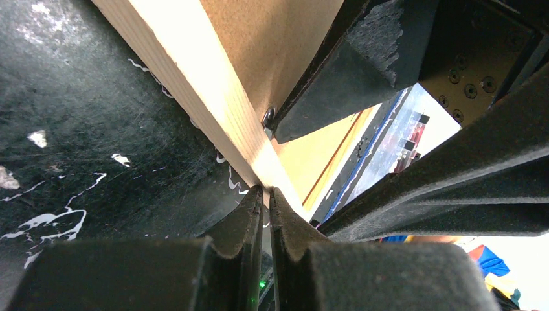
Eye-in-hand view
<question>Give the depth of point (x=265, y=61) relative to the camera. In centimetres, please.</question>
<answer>about 11.7 cm</answer>
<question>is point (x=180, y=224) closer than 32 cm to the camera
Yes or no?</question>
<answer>yes</answer>
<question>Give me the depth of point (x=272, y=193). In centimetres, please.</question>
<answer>about 13.5 cm</answer>
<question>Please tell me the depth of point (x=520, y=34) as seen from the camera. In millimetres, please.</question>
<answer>about 86 mm</answer>
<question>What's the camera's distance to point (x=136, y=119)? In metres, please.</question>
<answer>about 0.088 m</answer>
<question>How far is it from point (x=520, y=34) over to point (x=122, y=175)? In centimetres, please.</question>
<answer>about 13.4 cm</answer>
